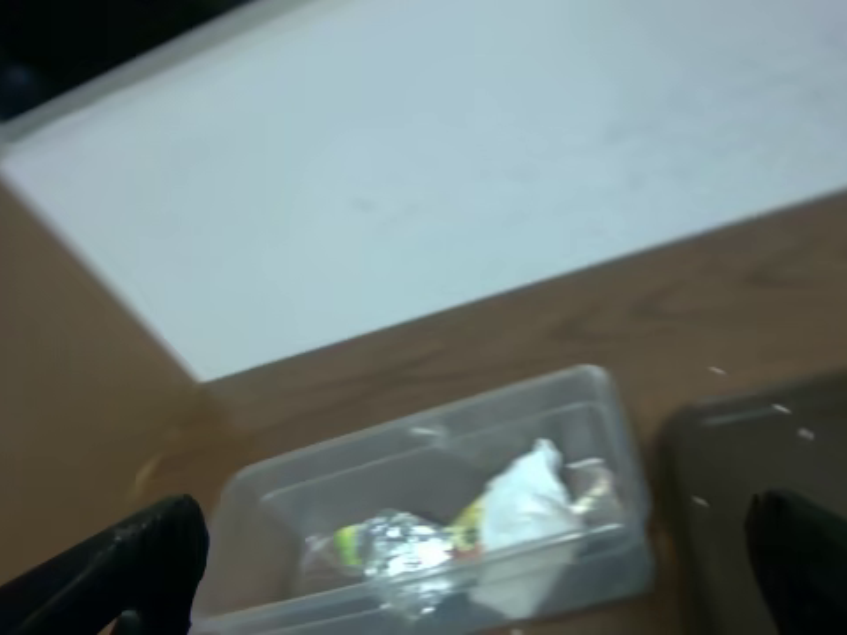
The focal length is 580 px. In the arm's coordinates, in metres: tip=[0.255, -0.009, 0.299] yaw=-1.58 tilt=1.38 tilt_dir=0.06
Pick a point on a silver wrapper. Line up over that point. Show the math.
Silver wrapper: at (406, 545)
Where the gripper would land: below the image
Gap right in the image ≈ -0.160 m
Gap up in the image ≈ 0.186 m
Image right, in the arm's axes = (cos(yaw), sin(yaw)) = (cos(-1.58), sin(-1.58)) = (-0.009, -1.000)
Image up, in the arm's axes = (-sin(yaw), cos(yaw)) = (1.000, -0.009)
Move = gap right × image right + gap up × image up = -0.160 × (-0.009, -1.000) + 0.186 × (1.000, -0.009) = (0.187, 0.158) m
New position = tip + move = (0.255, -0.009) + (0.187, 0.158) = (0.442, 0.149) m
Length of the move = √(0.187² + 0.158²) = 0.245 m
Already lined up (within 0.02 m)? 0.245 ≥ 0.02, so no
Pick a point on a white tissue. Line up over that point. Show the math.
White tissue: at (528, 512)
Where the gripper would land: below the image
Gap right in the image ≈ -0.061 m
Gap up in the image ≈ 0.189 m
Image right, in the arm's axes = (cos(yaw), sin(yaw)) = (cos(-1.58), sin(-1.58)) = (-0.009, -1.000)
Image up, in the arm's axes = (-sin(yaw), cos(yaw)) = (1.000, -0.009)
Move = gap right × image right + gap up × image up = -0.061 × (-0.009, -1.000) + 0.189 × (1.000, -0.009) = (0.190, 0.059) m
New position = tip + move = (0.255, -0.009) + (0.190, 0.059) = (0.445, 0.050) m
Length of the move = √(0.190² + 0.059²) = 0.199 m
Already lined up (within 0.02 m)? 0.199 ≥ 0.02, so no
